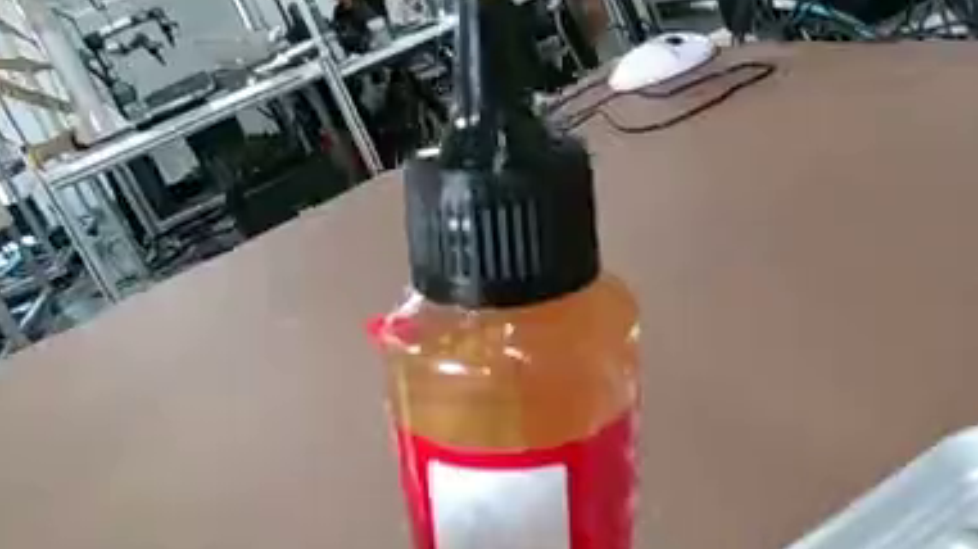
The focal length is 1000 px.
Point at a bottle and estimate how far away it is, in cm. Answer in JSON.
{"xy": [509, 347], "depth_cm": 10.7}
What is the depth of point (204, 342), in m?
0.854
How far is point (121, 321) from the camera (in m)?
1.055
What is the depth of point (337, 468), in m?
0.526
